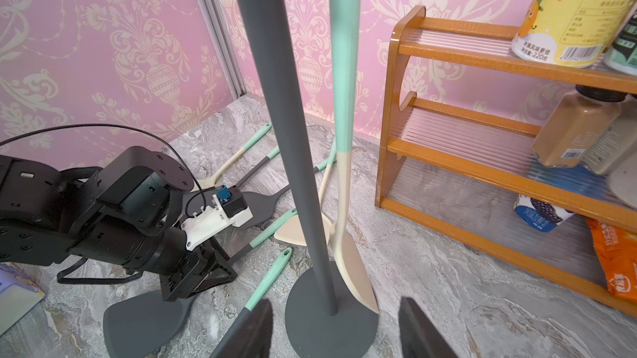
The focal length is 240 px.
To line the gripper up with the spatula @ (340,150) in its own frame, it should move 0.003 meters right and 0.031 meters up.
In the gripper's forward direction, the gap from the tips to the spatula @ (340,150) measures 0.084 meters.
